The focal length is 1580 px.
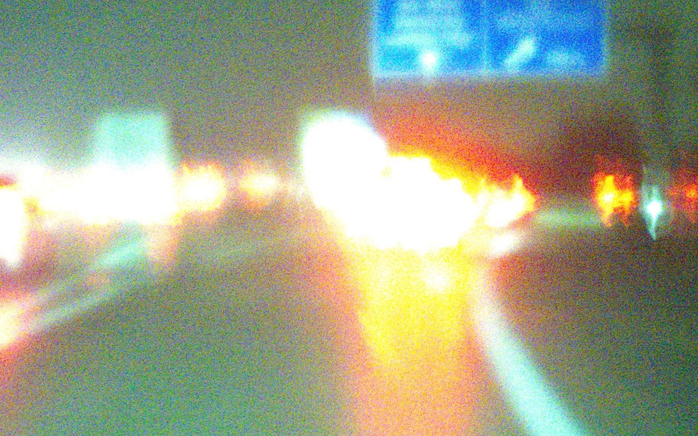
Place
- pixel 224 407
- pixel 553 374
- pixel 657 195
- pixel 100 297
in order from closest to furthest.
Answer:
pixel 224 407 → pixel 553 374 → pixel 100 297 → pixel 657 195

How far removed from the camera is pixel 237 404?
1112 centimetres

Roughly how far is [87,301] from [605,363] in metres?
7.40

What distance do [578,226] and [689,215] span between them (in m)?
13.2

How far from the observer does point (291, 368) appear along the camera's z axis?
12.9 meters

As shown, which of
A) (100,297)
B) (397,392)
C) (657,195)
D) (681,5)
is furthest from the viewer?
(681,5)

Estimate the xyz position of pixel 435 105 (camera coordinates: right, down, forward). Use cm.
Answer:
(301, -392, 5516)

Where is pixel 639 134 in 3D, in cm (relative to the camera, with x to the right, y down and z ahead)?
(1000, -285, 5455)

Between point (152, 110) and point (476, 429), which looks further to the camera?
point (152, 110)

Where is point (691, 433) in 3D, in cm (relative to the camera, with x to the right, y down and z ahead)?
(212, 132, 985)

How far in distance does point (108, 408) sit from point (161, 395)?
33.7 inches

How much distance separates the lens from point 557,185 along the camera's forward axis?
180 feet

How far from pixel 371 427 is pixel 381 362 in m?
3.65

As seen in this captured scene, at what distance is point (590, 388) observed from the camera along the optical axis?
1189 centimetres

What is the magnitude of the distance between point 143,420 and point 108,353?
4015mm

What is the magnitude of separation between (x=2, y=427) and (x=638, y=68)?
154 feet

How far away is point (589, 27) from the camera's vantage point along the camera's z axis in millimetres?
54732

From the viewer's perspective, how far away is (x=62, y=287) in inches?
855

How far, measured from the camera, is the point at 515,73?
54.9 meters

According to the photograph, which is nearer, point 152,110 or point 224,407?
point 224,407

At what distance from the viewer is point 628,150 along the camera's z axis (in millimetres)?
54596

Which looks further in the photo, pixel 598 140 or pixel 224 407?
pixel 598 140

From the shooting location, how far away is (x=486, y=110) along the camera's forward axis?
5512 centimetres
